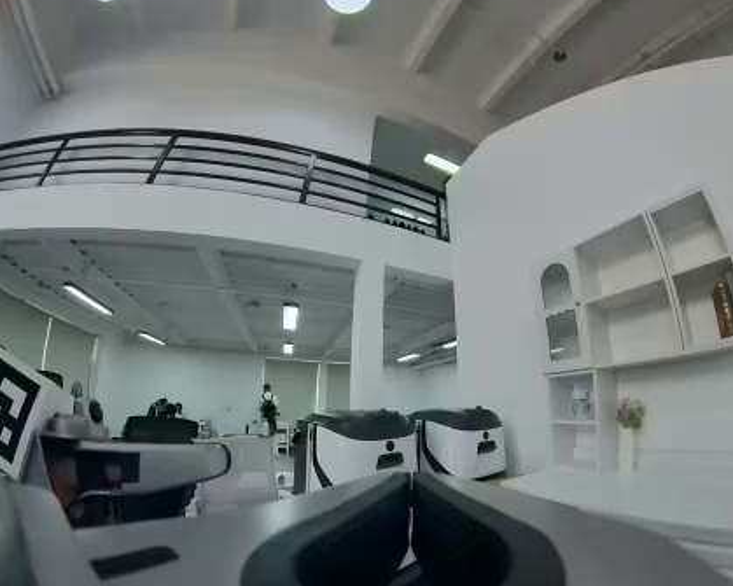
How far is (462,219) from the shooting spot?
9.001 feet

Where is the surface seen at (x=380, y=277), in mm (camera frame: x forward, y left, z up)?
(2462, -127, 147)

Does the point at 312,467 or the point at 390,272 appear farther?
the point at 390,272

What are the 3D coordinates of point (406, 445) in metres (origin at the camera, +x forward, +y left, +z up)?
(1.221, -0.194, -0.793)

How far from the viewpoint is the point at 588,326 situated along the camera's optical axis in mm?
979

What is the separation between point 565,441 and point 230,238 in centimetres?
281.2

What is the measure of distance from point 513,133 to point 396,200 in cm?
146.6

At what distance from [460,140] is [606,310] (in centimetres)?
381.4

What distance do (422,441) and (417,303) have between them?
103.86 inches

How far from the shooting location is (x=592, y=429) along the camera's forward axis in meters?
0.979

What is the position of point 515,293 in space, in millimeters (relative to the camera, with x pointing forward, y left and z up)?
(1795, -1106, 29)

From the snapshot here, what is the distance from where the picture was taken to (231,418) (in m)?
5.650

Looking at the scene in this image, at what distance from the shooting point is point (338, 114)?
3.562 metres

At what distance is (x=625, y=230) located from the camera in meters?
0.926

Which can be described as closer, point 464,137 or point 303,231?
point 303,231

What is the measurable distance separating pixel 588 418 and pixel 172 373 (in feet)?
25.108

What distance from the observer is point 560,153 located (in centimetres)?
155.2

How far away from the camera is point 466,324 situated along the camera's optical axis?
2.344 m

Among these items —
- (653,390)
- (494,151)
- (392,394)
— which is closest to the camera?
(653,390)

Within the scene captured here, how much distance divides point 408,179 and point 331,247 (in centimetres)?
159.6

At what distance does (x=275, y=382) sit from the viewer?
5920mm

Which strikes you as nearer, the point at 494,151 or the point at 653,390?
the point at 653,390

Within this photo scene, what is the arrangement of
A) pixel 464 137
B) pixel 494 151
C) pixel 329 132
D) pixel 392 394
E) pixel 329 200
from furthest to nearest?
pixel 392 394 → pixel 464 137 → pixel 329 132 → pixel 329 200 → pixel 494 151
